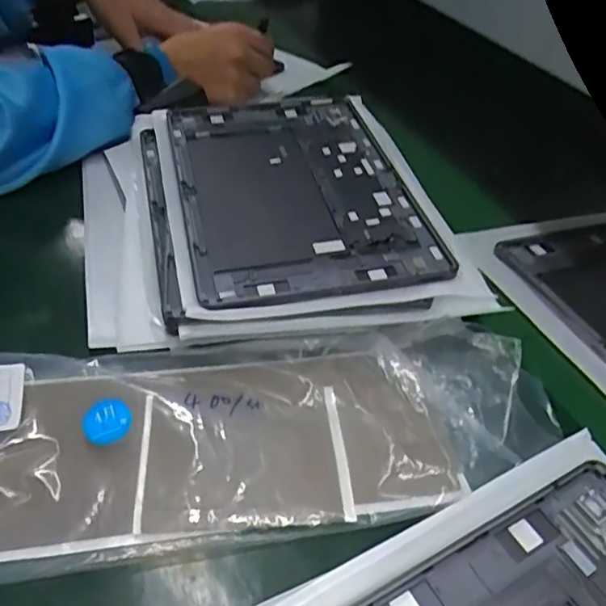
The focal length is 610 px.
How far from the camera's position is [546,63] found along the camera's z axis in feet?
3.425

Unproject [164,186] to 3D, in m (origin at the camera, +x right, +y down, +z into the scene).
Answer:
(-0.106, -0.089, 0.466)

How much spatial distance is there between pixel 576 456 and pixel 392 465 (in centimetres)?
9.2

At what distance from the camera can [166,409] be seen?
1.069ft

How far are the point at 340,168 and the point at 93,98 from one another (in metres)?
0.228

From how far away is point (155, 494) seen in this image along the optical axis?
0.986 feet

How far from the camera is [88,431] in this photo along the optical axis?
1.065ft

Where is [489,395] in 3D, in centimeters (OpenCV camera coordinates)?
(10.7, 5.3, 35.1)

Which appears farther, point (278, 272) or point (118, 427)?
point (278, 272)

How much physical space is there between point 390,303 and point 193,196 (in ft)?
0.571

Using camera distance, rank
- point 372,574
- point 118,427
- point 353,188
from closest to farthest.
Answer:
point 372,574
point 118,427
point 353,188

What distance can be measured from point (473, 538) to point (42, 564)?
0.652ft

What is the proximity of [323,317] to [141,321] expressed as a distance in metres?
0.111

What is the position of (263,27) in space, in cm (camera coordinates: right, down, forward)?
(-4.1, -28.8, 63.4)

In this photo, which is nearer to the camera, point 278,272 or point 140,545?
point 140,545

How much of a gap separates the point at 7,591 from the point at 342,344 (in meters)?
0.219

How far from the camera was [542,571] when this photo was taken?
0.266 meters

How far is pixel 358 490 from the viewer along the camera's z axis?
0.322 m

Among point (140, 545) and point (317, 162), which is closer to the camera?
point (140, 545)

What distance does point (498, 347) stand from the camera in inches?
13.97

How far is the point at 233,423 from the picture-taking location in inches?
12.94

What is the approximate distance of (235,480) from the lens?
305mm

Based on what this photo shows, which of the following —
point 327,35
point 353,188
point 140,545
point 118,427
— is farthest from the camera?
point 327,35
